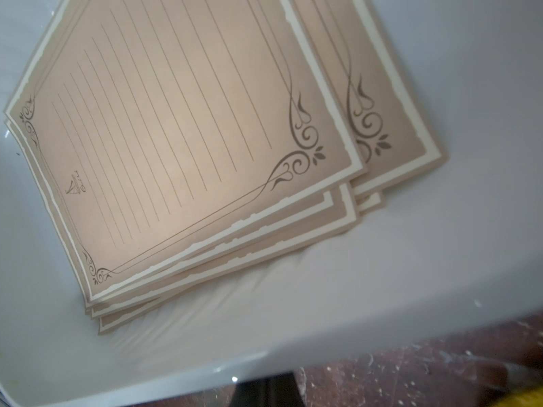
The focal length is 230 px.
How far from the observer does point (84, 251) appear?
0.201 m

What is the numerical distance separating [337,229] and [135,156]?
142 millimetres

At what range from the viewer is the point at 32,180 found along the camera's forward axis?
0.679 ft

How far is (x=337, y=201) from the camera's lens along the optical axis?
0.107m

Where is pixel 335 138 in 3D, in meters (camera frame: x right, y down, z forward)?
(0.029, -0.027, 0.103)

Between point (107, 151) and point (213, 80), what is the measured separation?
10.4cm

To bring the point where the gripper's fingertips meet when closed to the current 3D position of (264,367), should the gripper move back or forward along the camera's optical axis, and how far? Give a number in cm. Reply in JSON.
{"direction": "back", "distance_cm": 2.4}

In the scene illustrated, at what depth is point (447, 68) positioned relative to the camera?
0.283 feet

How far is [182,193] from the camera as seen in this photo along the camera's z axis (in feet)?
0.480

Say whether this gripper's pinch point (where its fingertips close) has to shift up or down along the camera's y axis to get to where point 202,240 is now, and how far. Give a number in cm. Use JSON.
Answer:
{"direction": "up", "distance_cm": 2.9}

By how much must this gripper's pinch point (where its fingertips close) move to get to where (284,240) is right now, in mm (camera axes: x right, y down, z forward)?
(9, -33, 27)

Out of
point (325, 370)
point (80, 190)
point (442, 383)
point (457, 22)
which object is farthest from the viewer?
point (80, 190)

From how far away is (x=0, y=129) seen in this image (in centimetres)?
19.9

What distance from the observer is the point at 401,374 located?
0.117 metres

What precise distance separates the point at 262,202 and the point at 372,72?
0.241 feet

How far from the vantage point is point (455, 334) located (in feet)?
0.349

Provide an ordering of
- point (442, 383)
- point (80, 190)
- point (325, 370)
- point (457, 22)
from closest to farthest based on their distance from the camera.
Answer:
1. point (457, 22)
2. point (442, 383)
3. point (325, 370)
4. point (80, 190)

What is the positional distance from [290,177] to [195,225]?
71 millimetres

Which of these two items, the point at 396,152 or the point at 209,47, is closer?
the point at 396,152

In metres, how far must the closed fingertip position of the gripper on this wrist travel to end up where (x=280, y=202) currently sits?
0.058

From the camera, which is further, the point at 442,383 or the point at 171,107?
the point at 171,107

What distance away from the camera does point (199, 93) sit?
0.128 metres

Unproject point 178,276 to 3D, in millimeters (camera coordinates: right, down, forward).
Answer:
(-65, 48, 159)

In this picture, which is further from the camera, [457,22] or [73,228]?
[73,228]

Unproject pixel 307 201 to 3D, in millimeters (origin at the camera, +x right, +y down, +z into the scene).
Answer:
(17, -1, 114)

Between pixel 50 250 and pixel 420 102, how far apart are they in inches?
11.10

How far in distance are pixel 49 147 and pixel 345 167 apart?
248mm
